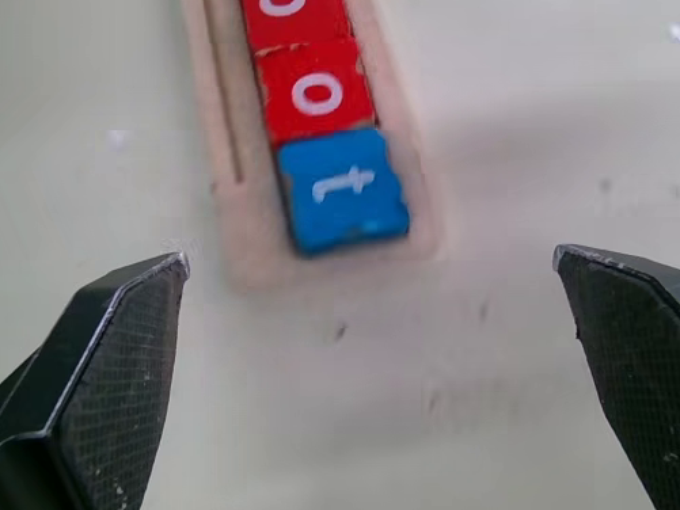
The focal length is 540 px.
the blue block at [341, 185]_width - 3.1 cm
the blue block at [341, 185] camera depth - 15.1 cm
